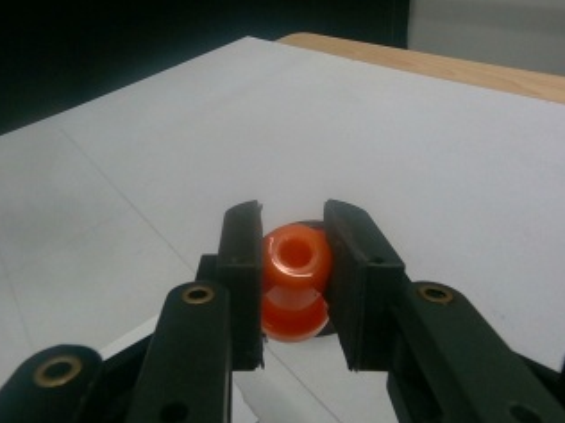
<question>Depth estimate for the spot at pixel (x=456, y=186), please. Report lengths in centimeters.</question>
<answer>25.2</answer>
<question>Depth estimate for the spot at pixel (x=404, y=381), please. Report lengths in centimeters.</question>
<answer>7.4</answer>
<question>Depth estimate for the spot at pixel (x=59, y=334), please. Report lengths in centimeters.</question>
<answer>20.1</answer>
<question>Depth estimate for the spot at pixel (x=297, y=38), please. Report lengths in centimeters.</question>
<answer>58.7</answer>
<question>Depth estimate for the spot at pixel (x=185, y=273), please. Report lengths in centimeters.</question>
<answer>22.4</answer>
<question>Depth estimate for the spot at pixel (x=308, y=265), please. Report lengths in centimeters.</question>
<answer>9.5</answer>
